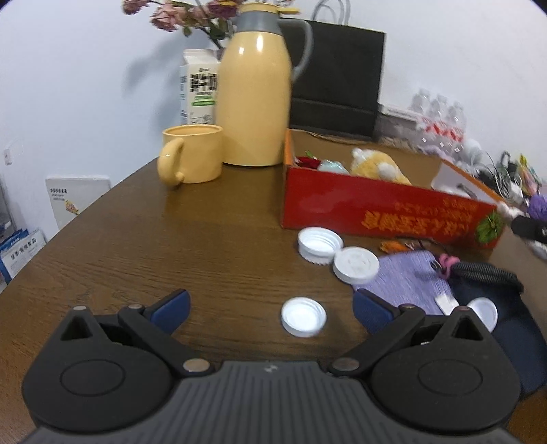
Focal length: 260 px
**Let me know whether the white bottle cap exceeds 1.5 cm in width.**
yes

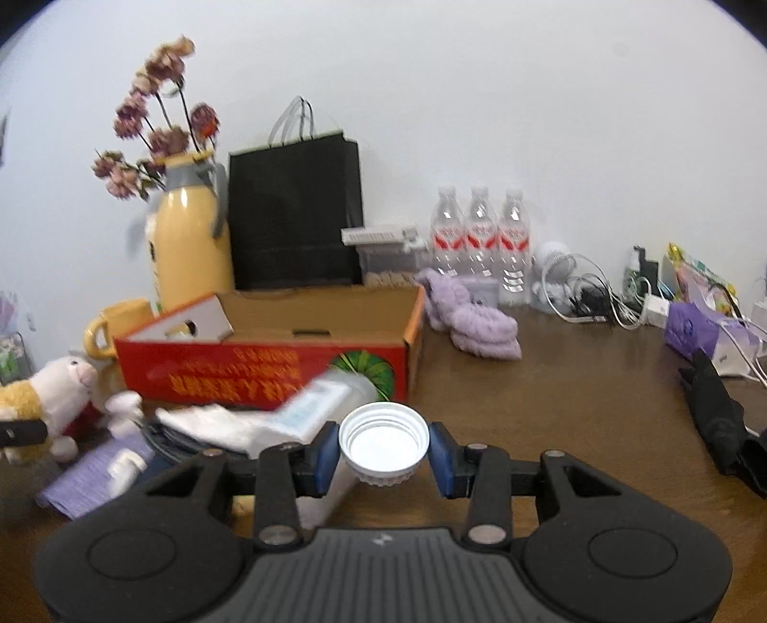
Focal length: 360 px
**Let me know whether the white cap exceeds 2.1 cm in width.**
yes

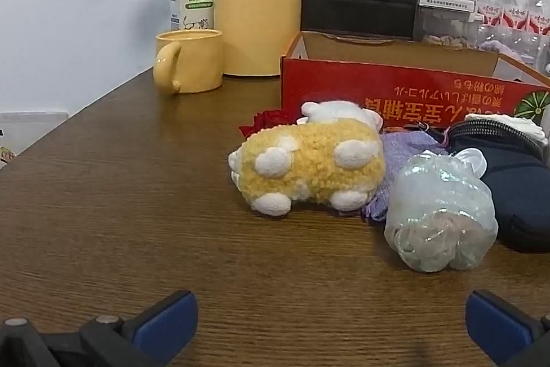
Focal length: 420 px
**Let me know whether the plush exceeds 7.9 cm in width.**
yes

